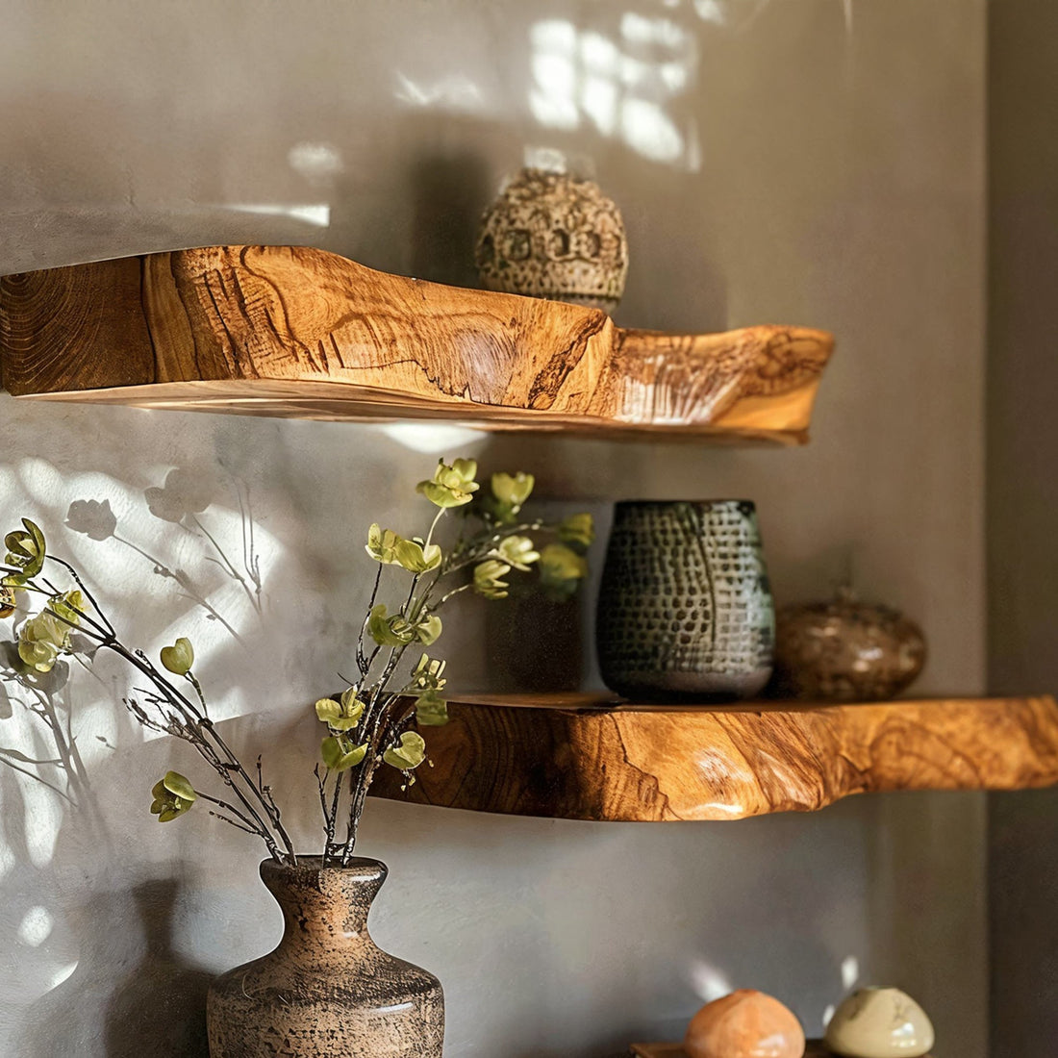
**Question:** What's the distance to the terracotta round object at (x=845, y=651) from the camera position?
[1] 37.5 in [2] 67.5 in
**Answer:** 2

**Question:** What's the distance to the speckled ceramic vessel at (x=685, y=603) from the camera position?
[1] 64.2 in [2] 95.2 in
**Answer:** 1

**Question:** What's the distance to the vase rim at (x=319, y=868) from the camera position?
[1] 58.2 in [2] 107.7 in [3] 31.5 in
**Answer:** 1

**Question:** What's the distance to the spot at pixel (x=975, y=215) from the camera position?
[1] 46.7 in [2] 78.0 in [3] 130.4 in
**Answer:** 2

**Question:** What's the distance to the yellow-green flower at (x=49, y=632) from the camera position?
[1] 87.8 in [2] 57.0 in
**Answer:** 2

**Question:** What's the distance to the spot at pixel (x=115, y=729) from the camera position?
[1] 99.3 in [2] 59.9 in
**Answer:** 2

